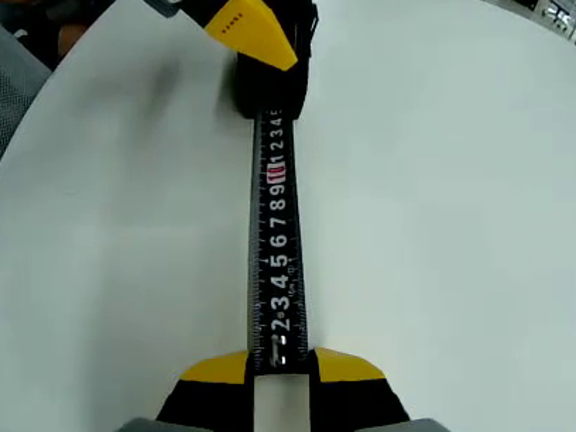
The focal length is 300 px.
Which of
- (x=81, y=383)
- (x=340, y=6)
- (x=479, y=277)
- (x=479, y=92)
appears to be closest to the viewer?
(x=81, y=383)

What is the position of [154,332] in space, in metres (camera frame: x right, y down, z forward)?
(-0.066, 0.058, 0.131)

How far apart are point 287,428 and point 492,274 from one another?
140 millimetres

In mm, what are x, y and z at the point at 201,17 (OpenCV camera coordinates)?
(-42, -96, 117)

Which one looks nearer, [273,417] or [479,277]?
[273,417]

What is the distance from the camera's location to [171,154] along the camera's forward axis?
0.589ft

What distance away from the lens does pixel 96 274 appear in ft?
0.466

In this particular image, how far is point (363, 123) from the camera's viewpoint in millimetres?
193

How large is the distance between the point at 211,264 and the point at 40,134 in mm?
215

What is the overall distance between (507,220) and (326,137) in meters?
0.136

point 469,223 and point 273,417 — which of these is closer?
point 273,417

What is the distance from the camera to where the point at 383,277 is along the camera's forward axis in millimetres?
146

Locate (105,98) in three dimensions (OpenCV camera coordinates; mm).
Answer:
(-159, -102, 210)

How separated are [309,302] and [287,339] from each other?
1.14 inches

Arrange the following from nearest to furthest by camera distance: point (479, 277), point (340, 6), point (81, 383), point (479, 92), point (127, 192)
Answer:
point (81, 383)
point (479, 277)
point (127, 192)
point (479, 92)
point (340, 6)

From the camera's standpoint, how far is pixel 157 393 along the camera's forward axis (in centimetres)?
11.6

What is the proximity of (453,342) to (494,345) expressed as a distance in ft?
0.098

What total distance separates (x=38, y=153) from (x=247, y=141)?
0.186 metres

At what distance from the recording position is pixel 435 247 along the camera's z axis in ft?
0.502

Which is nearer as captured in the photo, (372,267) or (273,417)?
(273,417)

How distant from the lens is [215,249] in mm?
151

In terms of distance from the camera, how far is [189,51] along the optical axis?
0.236m

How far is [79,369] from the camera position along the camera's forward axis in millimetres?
117
